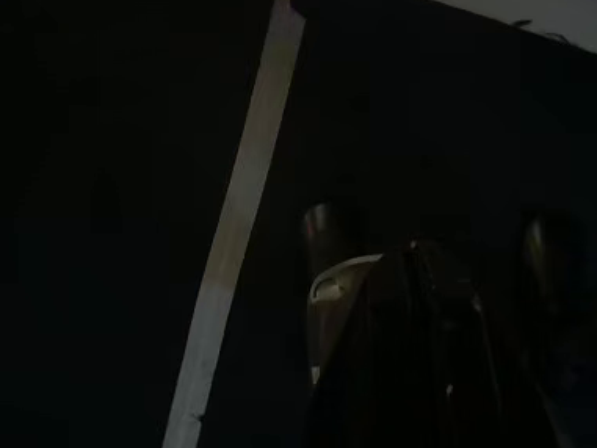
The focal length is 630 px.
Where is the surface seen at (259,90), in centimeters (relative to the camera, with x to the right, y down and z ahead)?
(-3.7, -13.2, 62.5)

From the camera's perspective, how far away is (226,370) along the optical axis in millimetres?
626

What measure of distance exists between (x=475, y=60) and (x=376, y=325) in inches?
23.14

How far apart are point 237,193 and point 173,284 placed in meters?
0.107

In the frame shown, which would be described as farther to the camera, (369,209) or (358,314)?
(369,209)

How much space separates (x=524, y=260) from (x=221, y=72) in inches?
13.89

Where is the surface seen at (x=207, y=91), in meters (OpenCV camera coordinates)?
(-0.084, -0.126, 0.605)

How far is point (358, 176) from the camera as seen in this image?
628mm

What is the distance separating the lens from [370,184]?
24.75 inches

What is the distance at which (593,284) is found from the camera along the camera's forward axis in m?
0.628

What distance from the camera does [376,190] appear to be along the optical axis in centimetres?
62.8

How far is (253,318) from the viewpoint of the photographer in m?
0.622

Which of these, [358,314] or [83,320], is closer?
[358,314]

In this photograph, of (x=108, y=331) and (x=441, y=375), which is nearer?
(x=441, y=375)

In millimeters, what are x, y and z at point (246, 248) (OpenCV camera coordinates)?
(-49, 24, 626)

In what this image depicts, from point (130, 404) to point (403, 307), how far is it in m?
0.591

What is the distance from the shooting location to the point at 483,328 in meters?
0.078

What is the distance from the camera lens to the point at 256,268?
0.623 meters

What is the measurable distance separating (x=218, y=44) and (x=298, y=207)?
0.566ft

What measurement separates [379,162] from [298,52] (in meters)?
0.135

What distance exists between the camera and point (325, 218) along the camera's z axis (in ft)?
2.001
